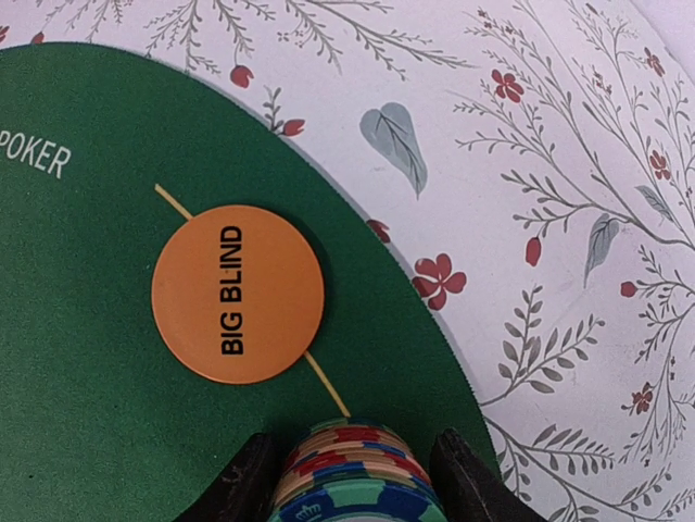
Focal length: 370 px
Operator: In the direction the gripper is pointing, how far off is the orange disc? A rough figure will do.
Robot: roughly 2 cm
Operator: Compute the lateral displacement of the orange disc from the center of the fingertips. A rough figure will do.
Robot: 3 cm left
